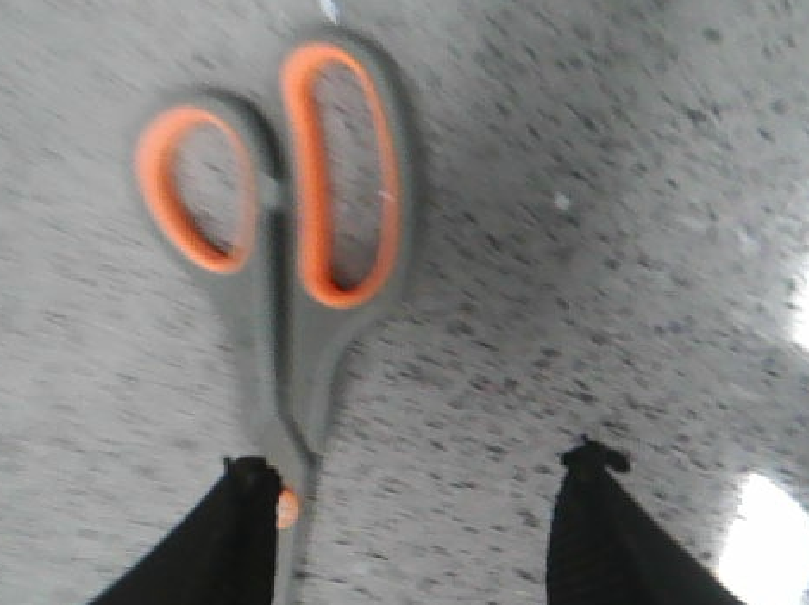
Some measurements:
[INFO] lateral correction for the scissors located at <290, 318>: Left.
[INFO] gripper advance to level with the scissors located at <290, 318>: 9.7 cm.
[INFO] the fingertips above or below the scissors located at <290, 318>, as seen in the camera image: Below.
